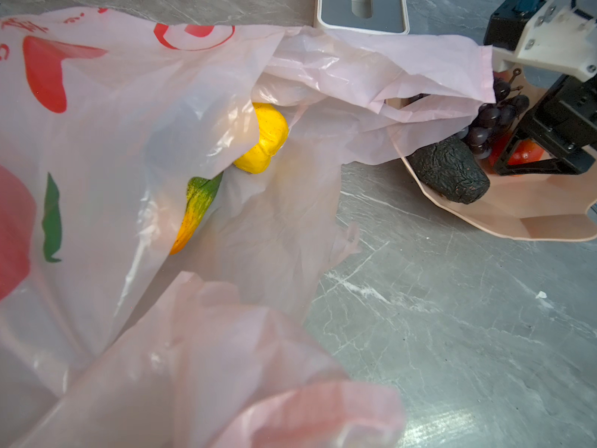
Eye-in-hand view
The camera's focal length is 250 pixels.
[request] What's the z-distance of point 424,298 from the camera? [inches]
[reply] 10.6 inches
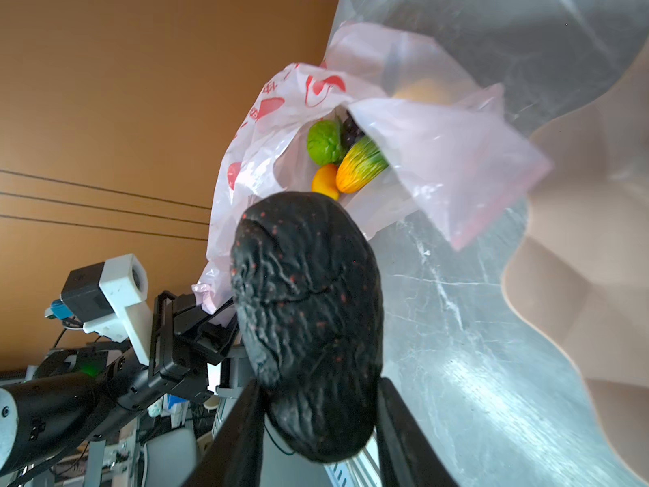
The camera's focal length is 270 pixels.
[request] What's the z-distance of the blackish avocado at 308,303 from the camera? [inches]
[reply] 3.4 inches
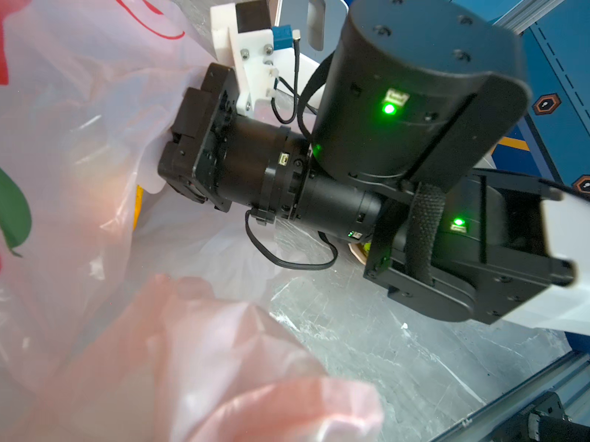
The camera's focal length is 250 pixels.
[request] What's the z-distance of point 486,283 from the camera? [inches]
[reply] 4.9 inches
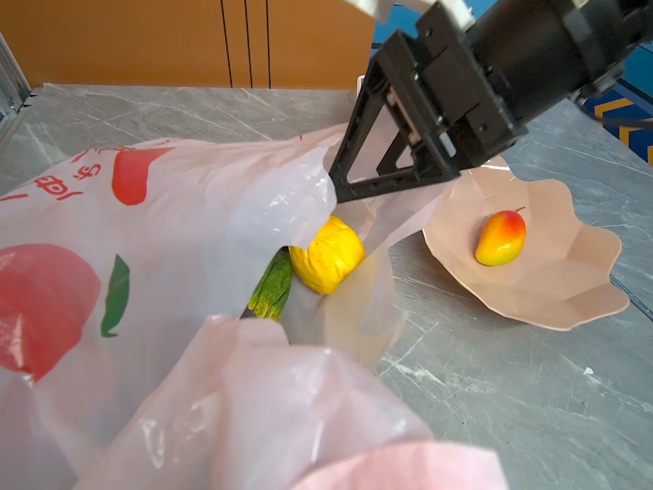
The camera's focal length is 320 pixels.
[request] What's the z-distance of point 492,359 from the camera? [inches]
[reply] 12.9 inches
